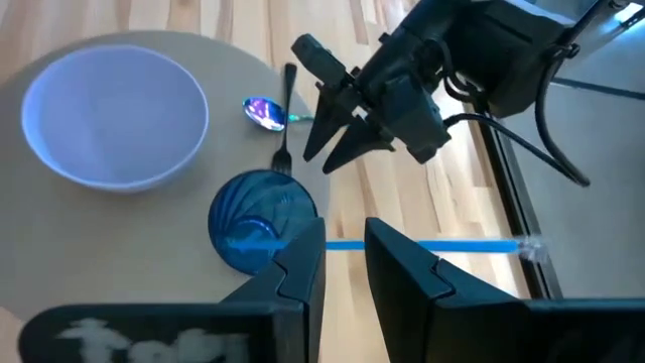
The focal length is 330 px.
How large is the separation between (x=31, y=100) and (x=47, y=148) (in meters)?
0.042

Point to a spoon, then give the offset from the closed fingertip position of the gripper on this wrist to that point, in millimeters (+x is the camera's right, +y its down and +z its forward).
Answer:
(264,114), offset (-81, -98, 300)

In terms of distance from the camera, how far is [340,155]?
1.151 ft

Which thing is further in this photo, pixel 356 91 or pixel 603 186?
pixel 603 186

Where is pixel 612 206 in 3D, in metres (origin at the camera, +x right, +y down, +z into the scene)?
(1.722, 0.164, 1.915)

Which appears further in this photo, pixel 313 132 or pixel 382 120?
pixel 313 132

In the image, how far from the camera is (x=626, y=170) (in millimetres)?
2082

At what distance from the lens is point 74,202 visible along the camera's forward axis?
1.061 feet

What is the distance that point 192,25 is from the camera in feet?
1.465

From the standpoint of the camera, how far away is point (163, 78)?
0.349 metres

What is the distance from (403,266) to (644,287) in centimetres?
246.5

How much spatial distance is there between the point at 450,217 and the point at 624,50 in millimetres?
3383

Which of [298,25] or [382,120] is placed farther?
[298,25]

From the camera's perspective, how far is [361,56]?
20.69 inches

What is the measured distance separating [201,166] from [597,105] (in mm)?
2836

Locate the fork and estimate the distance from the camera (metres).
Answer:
(282, 159), 0.412 metres

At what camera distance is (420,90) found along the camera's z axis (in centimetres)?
27.4

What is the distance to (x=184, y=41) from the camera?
0.433 meters

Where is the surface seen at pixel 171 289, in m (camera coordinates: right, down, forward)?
(-0.147, 0.110, 0.322)
